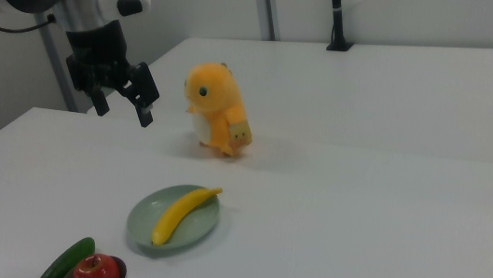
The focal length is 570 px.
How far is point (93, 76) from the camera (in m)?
0.840
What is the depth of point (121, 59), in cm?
81.1
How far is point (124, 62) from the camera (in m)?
0.818
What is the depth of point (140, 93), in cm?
82.0
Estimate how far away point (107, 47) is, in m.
0.788
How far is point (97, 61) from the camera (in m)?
0.793
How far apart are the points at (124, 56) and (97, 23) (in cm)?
7.0
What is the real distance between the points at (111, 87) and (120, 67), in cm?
4.8
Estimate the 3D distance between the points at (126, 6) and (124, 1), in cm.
0.7
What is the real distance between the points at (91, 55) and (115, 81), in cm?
5.4
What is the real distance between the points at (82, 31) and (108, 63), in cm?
6.2
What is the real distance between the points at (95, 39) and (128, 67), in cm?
6.1
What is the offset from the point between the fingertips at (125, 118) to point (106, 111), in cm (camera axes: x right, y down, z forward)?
-3.6, -1.2, 2.2
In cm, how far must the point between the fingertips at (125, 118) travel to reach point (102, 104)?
4.7
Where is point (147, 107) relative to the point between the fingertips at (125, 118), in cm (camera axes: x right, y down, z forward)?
4.4, -1.2, -4.2
